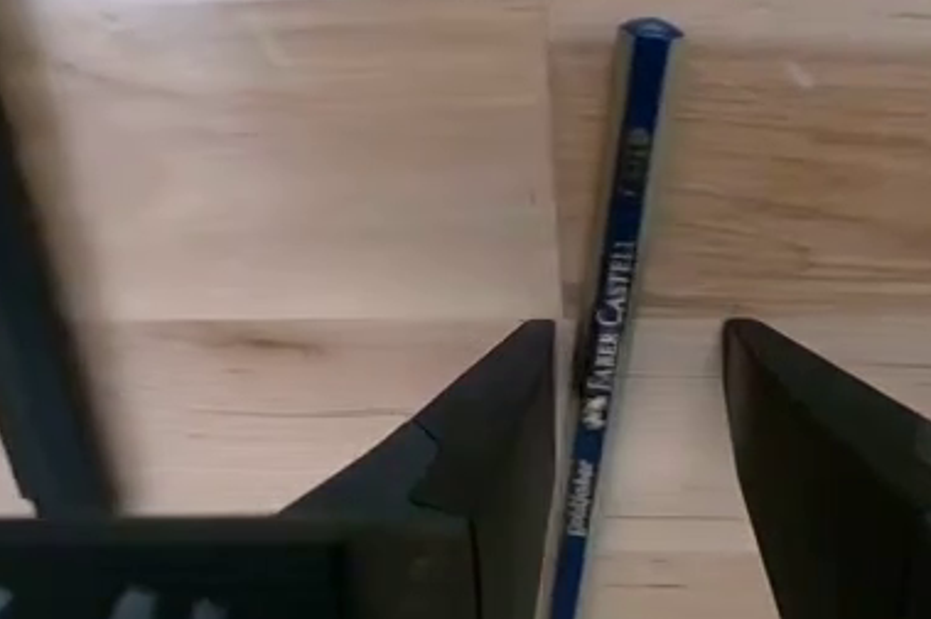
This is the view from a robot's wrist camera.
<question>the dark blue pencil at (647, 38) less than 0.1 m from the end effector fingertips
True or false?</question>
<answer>true</answer>
